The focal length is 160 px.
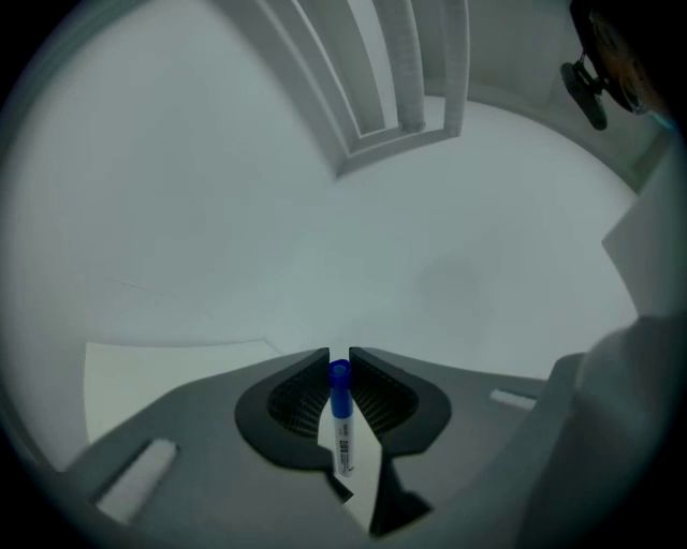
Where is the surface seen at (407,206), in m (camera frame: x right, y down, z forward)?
(0.251, -0.260, 0.578)

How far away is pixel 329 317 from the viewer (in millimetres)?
567

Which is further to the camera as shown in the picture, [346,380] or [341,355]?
[341,355]

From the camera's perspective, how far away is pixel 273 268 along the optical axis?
23.27 inches

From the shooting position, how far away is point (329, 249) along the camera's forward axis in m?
0.642

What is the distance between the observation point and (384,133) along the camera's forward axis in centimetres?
73.5

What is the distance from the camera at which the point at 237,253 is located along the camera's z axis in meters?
0.444

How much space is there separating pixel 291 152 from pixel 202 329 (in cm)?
65.0

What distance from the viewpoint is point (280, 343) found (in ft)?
1.984

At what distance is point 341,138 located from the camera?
671 mm

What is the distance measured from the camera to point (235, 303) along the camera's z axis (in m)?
0.484

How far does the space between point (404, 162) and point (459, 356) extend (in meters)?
0.809

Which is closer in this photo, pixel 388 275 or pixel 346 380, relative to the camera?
pixel 346 380

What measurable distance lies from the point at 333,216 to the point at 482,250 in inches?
23.25

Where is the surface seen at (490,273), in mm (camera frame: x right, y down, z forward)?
(479, 2, 420)

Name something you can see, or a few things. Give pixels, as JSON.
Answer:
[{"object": "pen", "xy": [341, 424]}]

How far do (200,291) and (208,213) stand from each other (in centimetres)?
21.2

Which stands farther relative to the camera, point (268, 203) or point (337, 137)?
point (337, 137)
